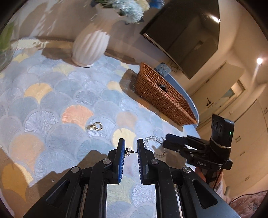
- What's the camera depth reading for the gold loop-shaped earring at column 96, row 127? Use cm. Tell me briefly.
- 16.6 cm, roughly.
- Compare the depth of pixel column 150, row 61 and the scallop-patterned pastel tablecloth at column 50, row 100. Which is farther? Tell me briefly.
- I think pixel column 150, row 61.
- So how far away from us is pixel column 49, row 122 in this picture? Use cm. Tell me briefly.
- About 11.6 cm from the camera.
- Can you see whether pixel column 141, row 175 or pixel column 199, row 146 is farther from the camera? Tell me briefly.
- My answer is pixel column 199, row 146.
